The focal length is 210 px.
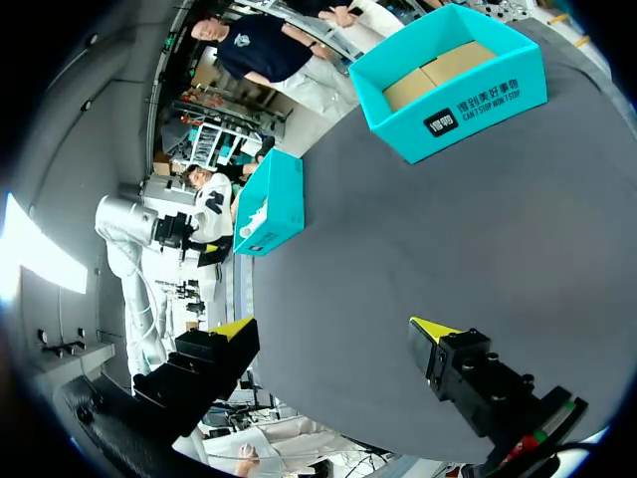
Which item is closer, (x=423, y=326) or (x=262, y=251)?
(x=423, y=326)

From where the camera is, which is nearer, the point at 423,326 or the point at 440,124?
the point at 423,326

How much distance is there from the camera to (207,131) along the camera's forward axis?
2624 mm

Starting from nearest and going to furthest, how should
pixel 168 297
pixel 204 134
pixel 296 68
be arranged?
1. pixel 296 68
2. pixel 168 297
3. pixel 204 134

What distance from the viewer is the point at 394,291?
40.0 cm

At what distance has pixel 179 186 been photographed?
3.917 m

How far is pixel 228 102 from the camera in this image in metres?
2.498

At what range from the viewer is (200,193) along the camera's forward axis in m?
0.575

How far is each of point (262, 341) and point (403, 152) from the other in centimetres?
90.6

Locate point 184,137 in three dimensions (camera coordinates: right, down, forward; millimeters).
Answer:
(-2435, -1746, 2421)

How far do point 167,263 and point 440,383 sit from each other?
4.622m

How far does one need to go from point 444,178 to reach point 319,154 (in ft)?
1.533

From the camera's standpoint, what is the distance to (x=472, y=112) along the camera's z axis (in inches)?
9.77

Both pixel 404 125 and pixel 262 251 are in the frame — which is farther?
pixel 262 251

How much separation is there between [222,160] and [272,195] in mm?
3704

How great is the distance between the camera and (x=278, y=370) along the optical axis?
70.9cm

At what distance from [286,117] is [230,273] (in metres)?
3.113

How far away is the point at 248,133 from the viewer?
2909 mm

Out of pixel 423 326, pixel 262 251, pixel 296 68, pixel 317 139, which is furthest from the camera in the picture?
pixel 317 139

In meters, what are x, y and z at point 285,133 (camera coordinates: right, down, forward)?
(-0.819, -1.857, 3.073)

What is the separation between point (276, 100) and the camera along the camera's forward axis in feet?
12.928

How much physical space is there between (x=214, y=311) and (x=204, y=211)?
170.6cm

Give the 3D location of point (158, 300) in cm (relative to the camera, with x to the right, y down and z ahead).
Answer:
(-143.5, 45.0, 121.7)
